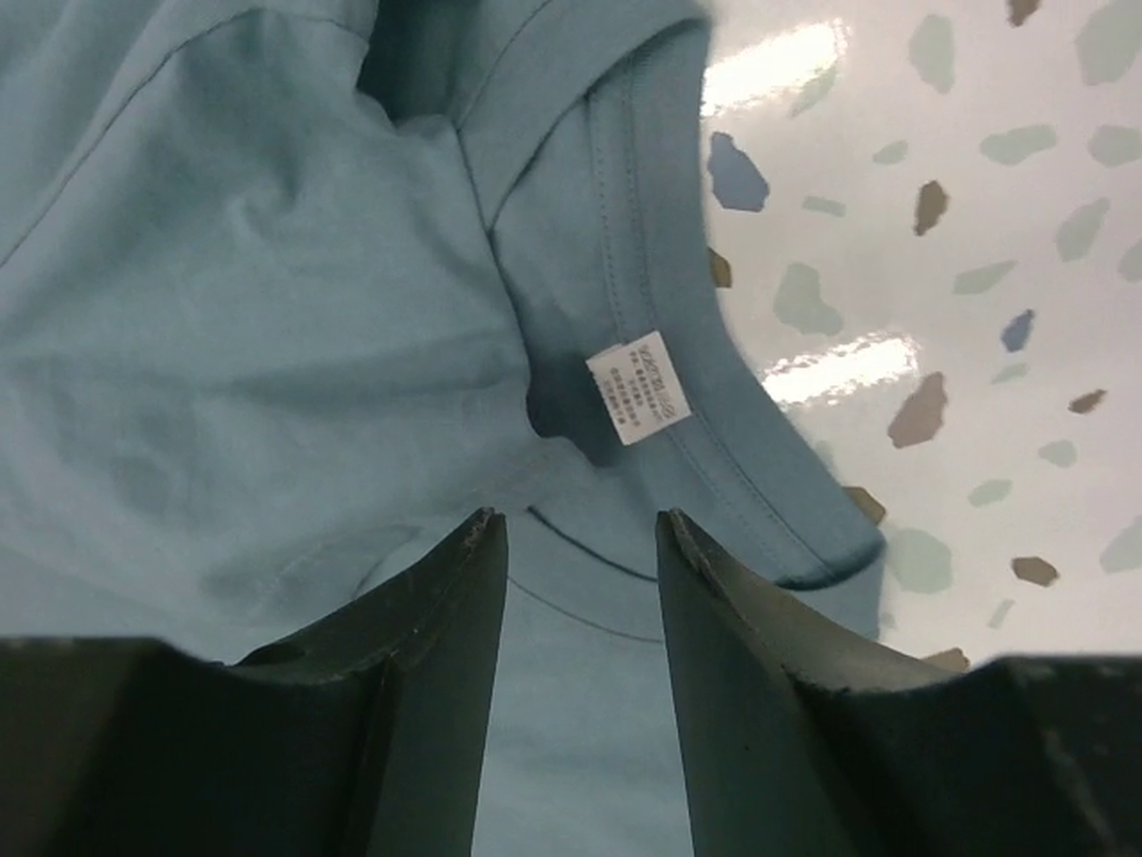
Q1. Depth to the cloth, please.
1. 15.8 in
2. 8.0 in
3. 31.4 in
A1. 2

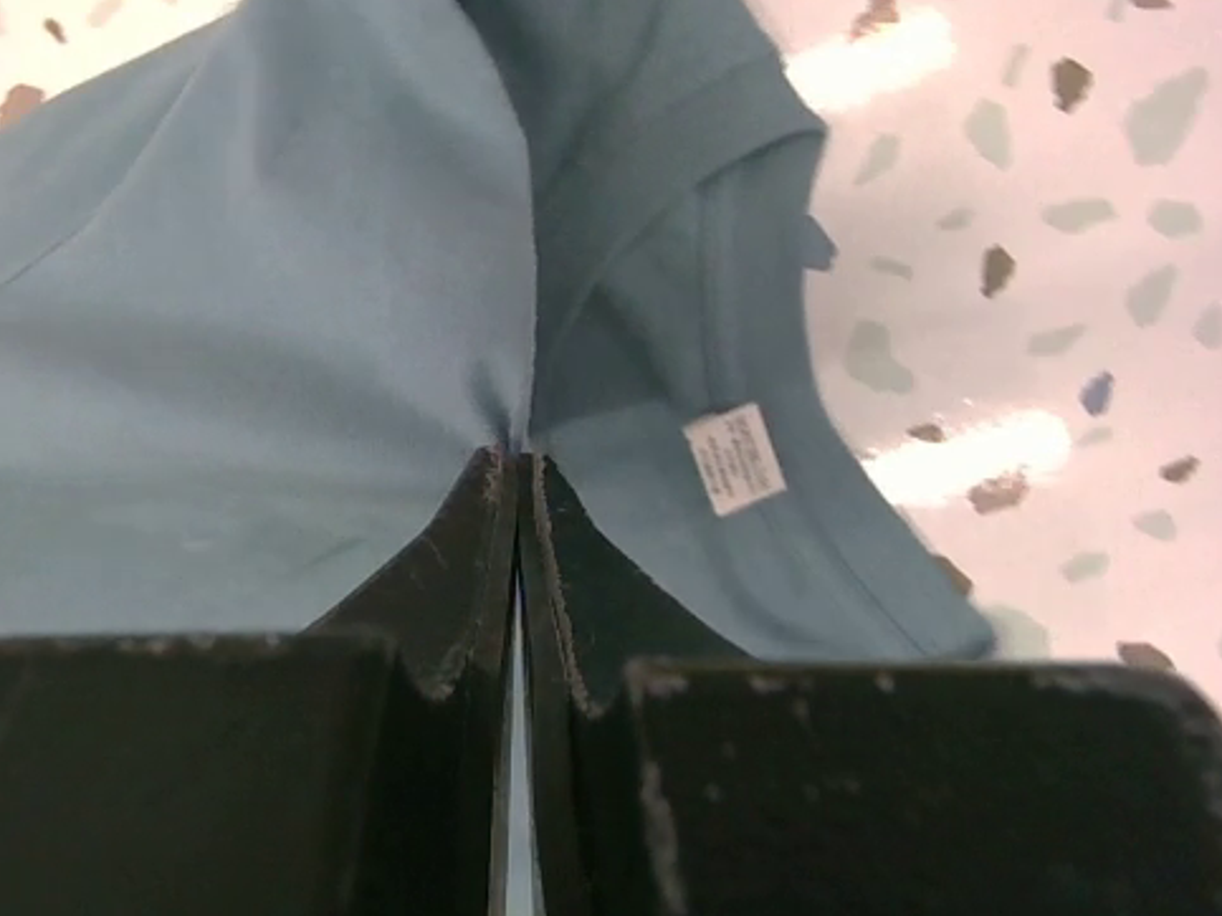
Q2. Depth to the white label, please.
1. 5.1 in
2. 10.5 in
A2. 2

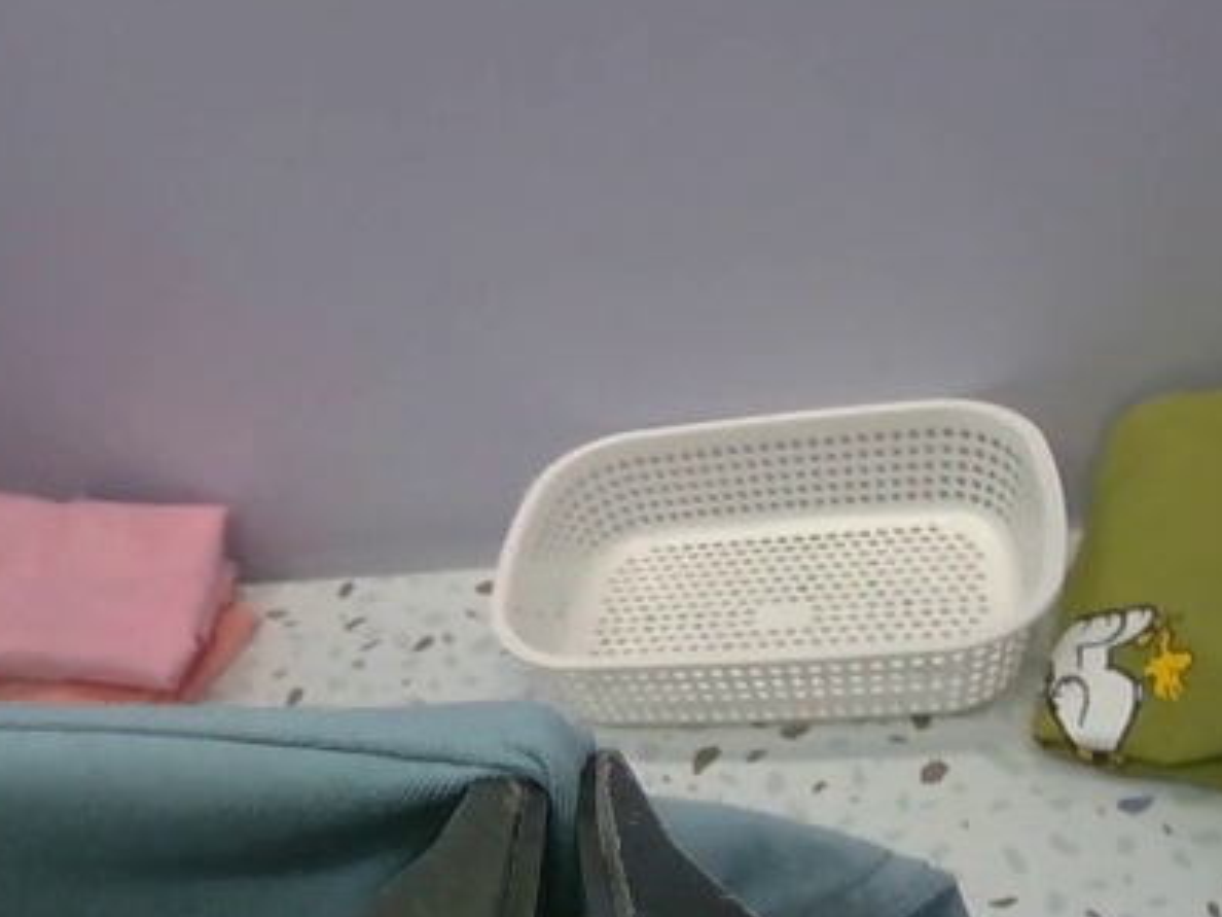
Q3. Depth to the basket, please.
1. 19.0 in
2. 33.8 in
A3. 2

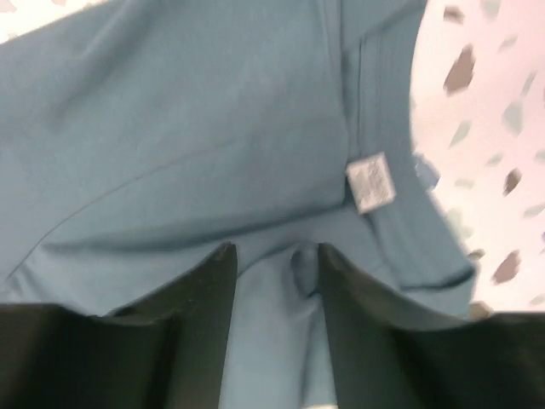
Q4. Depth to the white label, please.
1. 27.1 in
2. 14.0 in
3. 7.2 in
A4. 3

